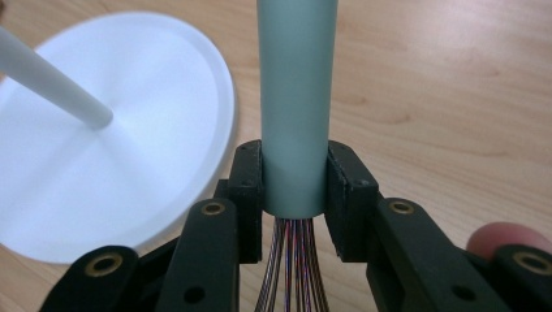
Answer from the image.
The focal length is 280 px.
In the comparison between the spot at 249,242 and the spot at 345,297, the closer to the camera is the spot at 249,242.
The spot at 149,60 sits 0.229m from the camera.
As for the spot at 142,55 and the spot at 288,56, the farther away is the spot at 142,55.
From the spot at 149,60 to the spot at 438,107 it is 0.225m.
Seen from the camera, the spot at 438,107 lies at a depth of 0.203m.
The spot at 288,56 lies at a distance from the spot at 249,242 of about 0.050m.
Measured from the camera, the spot at 21,100 is 0.229m away.
